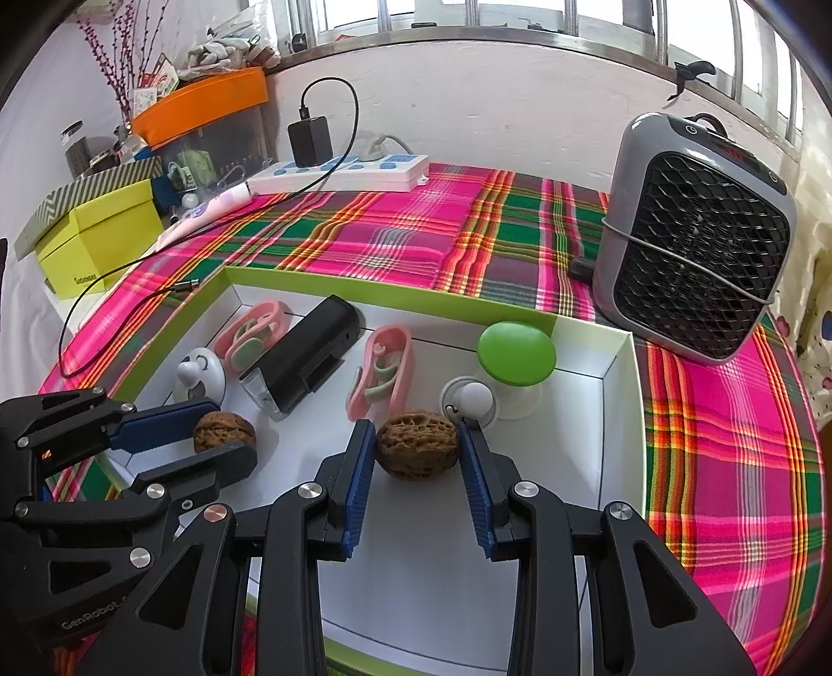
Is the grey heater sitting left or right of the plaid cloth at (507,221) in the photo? right
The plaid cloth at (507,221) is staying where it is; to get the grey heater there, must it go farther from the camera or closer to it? farther
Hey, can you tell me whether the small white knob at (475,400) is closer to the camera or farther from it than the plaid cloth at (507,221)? closer
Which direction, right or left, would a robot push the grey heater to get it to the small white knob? left
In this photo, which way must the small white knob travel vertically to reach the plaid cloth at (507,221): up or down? up
